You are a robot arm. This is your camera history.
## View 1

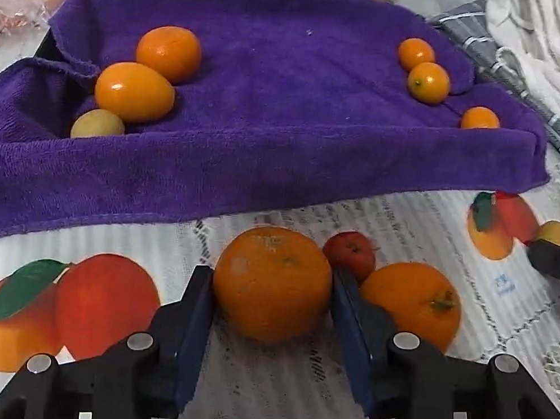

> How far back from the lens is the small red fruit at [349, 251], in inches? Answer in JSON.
{"answer_in": 5.2}
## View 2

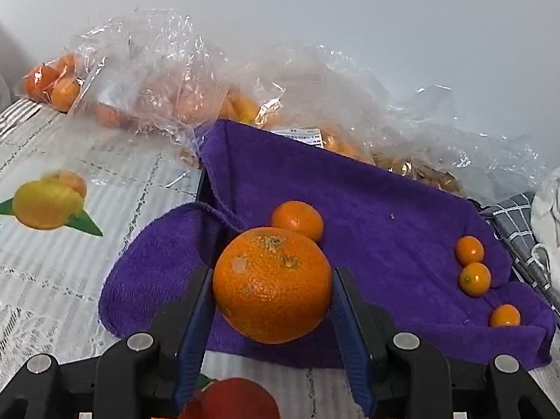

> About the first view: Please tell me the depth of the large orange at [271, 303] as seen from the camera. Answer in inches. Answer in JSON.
{"answer_in": 3.7}
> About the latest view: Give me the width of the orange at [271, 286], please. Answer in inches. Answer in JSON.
{"answer_in": 1.5}
